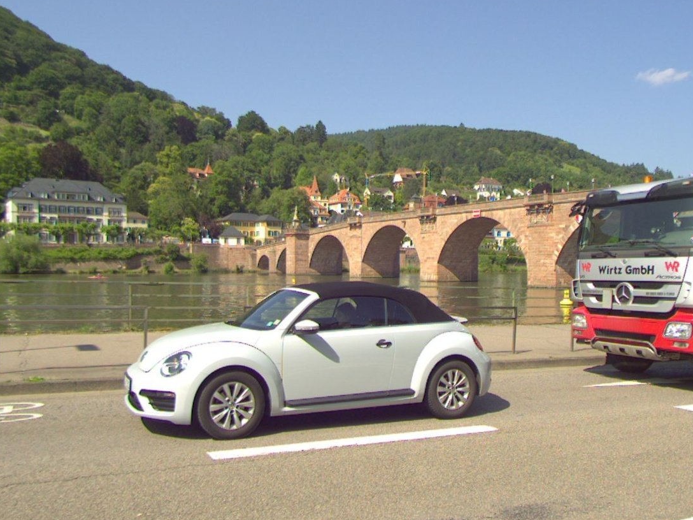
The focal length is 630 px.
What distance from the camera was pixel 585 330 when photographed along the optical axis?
10.4 metres

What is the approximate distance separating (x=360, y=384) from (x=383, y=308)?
184cm

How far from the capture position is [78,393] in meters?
7.86

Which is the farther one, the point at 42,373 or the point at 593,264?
the point at 593,264

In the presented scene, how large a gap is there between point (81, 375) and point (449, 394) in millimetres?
4929

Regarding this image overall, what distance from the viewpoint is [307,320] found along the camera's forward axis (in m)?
6.17

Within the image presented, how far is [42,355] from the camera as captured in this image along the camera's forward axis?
381 inches

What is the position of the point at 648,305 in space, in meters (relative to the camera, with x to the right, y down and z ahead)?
(4.50, 0.65, 9.31)

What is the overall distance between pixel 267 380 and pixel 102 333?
773 centimetres

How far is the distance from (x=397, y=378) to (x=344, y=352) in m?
0.74

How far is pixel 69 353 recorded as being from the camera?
10.1 m

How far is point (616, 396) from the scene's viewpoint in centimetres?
825

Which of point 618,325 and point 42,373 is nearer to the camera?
point 42,373

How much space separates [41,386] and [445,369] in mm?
5158

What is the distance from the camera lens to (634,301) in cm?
951

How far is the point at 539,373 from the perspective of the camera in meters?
10.2

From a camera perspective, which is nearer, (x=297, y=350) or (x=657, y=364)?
(x=297, y=350)

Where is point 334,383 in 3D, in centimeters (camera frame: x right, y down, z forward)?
(-12, 122, 644)

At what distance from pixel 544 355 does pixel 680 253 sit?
3.45m

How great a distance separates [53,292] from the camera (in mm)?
12978

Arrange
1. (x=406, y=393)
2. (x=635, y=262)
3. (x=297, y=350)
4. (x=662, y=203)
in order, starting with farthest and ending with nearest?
(x=662, y=203), (x=635, y=262), (x=406, y=393), (x=297, y=350)

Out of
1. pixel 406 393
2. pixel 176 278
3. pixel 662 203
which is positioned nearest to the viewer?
pixel 406 393

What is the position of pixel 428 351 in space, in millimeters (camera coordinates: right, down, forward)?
(916, 971, 6909)
